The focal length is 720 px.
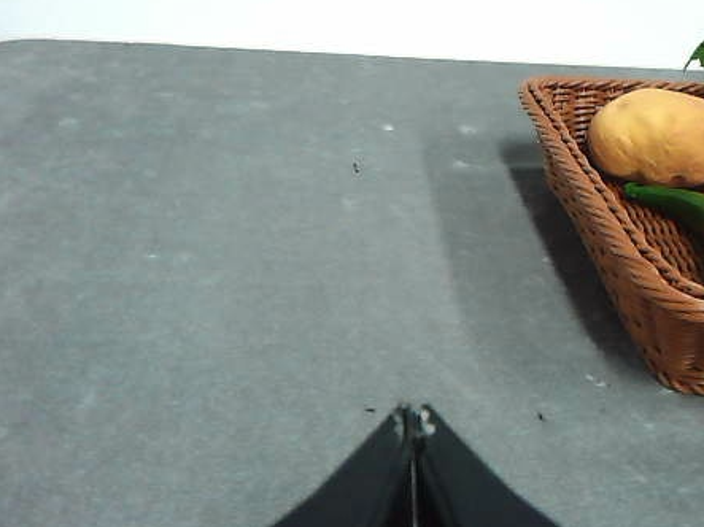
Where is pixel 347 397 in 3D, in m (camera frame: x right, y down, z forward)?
(-0.002, 0.057, 0.306)

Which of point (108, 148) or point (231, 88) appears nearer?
point (108, 148)

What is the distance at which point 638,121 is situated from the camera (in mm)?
444

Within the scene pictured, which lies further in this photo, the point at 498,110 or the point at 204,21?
the point at 204,21

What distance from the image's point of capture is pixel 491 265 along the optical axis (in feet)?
1.316

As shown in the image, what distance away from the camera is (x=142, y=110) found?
1.884 feet

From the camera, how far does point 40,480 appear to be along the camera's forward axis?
0.873 feet

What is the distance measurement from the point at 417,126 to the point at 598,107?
0.144 meters

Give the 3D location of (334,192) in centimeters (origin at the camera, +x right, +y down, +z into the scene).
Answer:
(-1.1, -4.6, 47.0)

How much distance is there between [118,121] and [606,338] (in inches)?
15.20

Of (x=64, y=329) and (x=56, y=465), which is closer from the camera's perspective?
(x=56, y=465)

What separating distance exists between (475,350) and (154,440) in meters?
0.146

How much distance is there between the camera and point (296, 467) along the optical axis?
273 mm

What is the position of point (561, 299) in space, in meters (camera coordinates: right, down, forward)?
(0.111, 0.019, 0.375)

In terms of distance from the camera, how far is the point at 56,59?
669 mm

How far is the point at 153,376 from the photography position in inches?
12.32

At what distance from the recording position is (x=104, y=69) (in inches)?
25.76

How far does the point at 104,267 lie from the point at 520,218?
9.62 inches

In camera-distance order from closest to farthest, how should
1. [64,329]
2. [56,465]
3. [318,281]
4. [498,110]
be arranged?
[56,465], [64,329], [318,281], [498,110]

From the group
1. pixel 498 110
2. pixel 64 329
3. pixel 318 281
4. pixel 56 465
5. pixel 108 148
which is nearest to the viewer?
pixel 56 465

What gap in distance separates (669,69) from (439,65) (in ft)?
0.847

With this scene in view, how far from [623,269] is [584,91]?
242 millimetres

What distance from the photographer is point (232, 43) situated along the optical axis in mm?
728
